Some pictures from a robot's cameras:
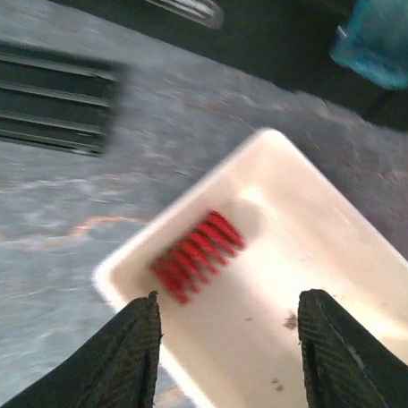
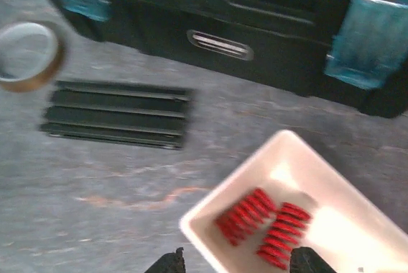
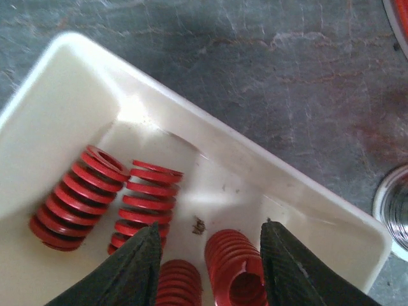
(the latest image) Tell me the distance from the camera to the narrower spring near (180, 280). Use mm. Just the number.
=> 136
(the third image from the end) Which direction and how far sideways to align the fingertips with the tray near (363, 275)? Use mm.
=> right 84
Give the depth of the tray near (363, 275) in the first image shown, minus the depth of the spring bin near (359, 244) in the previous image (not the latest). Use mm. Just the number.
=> -50
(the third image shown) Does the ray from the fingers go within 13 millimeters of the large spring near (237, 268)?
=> no
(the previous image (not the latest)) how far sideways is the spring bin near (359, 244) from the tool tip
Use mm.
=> right 116
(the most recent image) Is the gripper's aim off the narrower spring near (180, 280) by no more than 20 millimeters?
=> no
